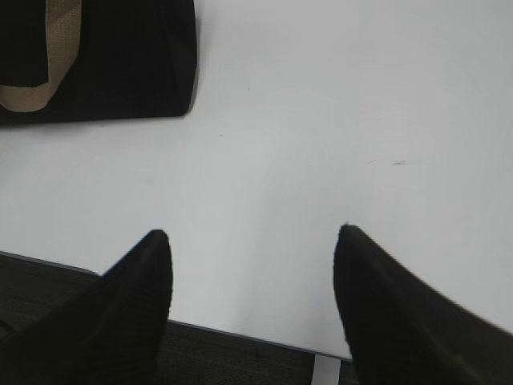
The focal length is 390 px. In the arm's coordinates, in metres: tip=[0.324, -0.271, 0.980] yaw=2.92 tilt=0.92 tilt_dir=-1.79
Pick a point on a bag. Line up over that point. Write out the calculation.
Bag: pixel (119, 64)
Where the gripper would land: (251, 338)
Gap right in the picture ≈ -0.117 m
Gap up in the picture ≈ 0.231 m
Picture right, in the arm's axes = (cos(yaw), sin(yaw)) = (cos(2.92), sin(2.92)) = (-0.976, 0.220)
Picture up, in the arm's axes = (-sin(yaw), cos(yaw)) = (-0.220, -0.976)
Move = gap right × picture right + gap up × picture up = -0.117 × (-0.976, 0.220) + 0.231 × (-0.220, -0.976) = (0.063, -0.251) m
New position = tip + move = (0.324, -0.271) + (0.063, -0.251) = (0.387, -0.522) m
Distance to move = √(0.063² + (-0.251)²) = 0.259 m
Lined up already (within 0.02 m)? 0.259 ≥ 0.02, so no
